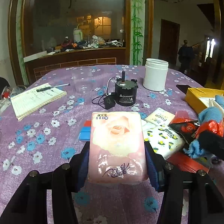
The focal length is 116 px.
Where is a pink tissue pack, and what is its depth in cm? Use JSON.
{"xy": [116, 147], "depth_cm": 10.3}
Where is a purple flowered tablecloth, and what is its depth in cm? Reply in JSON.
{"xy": [29, 141], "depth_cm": 18.6}
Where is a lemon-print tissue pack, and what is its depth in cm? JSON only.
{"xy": [162, 139], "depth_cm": 15.2}
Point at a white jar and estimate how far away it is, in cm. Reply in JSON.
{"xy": [155, 74], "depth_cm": 35.8}
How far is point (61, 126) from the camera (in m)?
0.24
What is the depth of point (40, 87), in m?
0.41
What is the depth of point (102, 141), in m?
0.11
